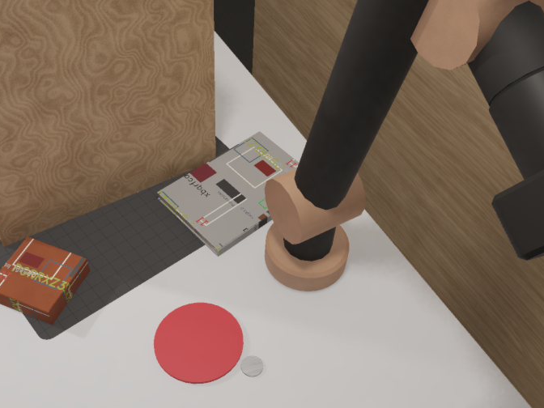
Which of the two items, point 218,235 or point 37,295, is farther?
point 218,235

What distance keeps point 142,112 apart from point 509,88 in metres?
0.466

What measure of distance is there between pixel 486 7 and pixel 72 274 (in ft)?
1.728

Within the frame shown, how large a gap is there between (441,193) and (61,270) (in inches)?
24.26

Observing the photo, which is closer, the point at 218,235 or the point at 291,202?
the point at 291,202

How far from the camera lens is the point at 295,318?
76.7 cm

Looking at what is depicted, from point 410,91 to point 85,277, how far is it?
581 mm

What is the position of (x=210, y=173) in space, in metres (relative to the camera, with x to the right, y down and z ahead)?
(-0.080, -0.039, 0.885)

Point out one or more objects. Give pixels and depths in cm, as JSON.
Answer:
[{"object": "coaster", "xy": [198, 342], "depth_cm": 73.7}, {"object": "book", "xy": [228, 193], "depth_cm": 86.5}, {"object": "coin", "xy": [252, 366], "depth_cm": 72.4}]

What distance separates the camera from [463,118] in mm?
985

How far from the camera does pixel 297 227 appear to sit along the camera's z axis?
70.2 centimetres

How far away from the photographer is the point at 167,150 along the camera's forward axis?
85.2 centimetres

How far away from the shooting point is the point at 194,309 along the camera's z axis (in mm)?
763

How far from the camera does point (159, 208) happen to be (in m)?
0.859

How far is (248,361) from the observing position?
0.728m

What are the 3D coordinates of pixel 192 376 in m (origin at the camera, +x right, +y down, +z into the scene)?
(-0.083, 0.180, 0.711)

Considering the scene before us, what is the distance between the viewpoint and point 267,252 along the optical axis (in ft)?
2.580
